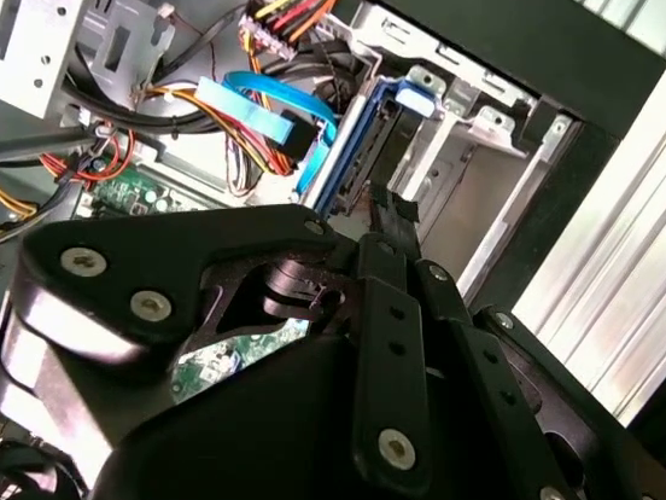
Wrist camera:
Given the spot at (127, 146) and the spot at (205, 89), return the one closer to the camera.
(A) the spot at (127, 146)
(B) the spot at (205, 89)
B
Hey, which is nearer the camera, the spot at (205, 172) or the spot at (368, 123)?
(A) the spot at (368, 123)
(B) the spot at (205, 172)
A
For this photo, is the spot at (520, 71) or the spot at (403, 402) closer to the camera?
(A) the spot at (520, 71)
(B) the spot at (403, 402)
B
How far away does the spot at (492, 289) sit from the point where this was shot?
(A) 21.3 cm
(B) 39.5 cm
A
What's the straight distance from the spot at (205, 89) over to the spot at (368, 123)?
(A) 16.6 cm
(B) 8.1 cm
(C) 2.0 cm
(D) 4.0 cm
B
